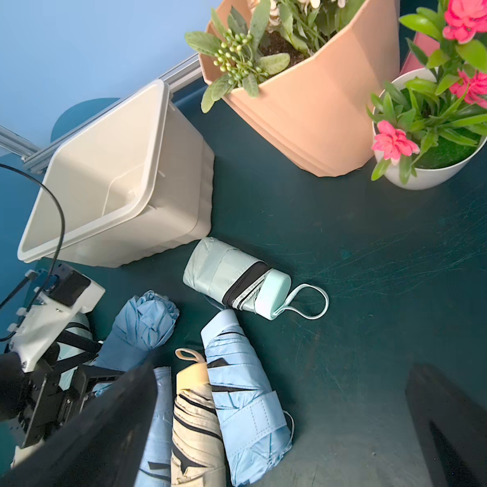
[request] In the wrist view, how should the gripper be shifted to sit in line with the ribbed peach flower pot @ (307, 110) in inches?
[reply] right: 1 / up: 3
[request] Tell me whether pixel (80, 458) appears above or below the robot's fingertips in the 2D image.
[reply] below
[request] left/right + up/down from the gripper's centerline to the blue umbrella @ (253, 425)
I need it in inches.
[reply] left: 1 / down: 8
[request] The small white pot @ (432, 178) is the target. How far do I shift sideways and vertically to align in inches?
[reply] right: 6 / up: 1
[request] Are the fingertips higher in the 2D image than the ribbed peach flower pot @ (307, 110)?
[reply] no
